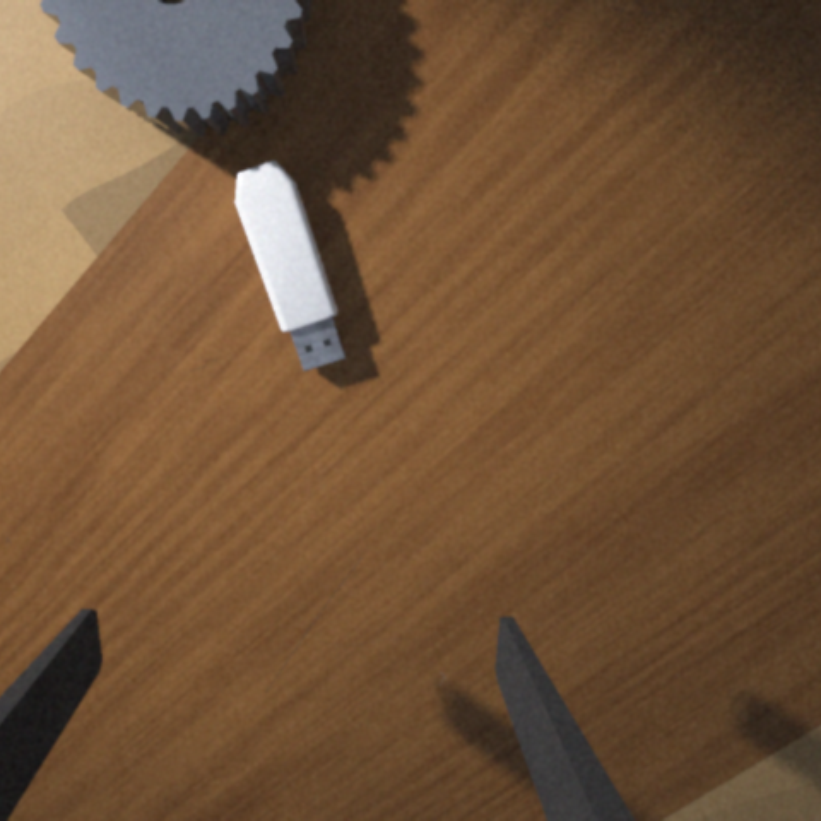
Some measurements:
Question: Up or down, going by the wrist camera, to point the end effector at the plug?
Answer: up

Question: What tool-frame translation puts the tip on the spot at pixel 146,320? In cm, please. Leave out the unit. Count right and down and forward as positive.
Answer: -4.6, -6.2, 5.3

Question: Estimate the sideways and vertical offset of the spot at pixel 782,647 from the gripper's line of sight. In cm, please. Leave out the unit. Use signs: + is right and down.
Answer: 16.0, 5.0

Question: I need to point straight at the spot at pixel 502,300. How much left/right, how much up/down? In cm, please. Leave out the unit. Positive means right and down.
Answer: 5.3, -6.7

